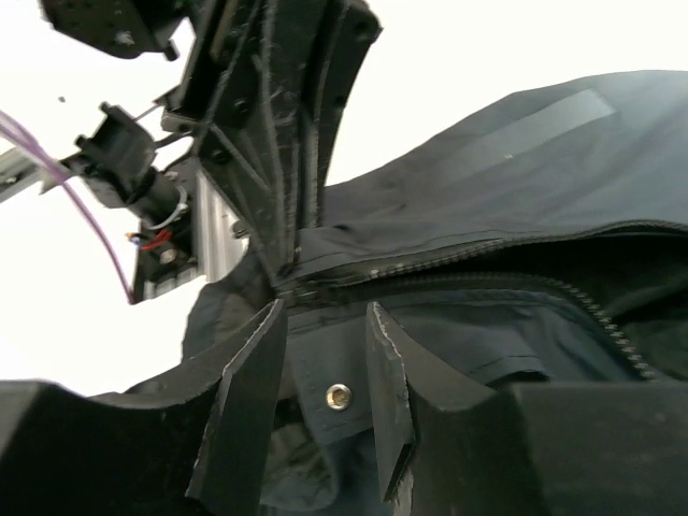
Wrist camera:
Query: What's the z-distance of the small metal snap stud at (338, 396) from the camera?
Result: 0.183 m
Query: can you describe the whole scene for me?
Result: a dark jacket-like garment with an open zipper is spread out against a bright white background, and a black robot gripper is pinching it near the end of the zipper. another pair of dark gripper fingers reaches in from the bottom edge, and some robot arm parts and a cable are blurry on the left.
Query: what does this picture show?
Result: it shows robot grippers working on a dark zippered piece of clothing over a white surface.
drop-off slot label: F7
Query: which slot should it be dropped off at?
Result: slot F7
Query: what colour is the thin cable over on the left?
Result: purple
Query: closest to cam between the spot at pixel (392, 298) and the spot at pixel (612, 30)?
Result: the spot at pixel (392, 298)
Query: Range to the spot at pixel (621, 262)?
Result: 0.241 m
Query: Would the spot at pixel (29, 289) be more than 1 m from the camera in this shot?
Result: no
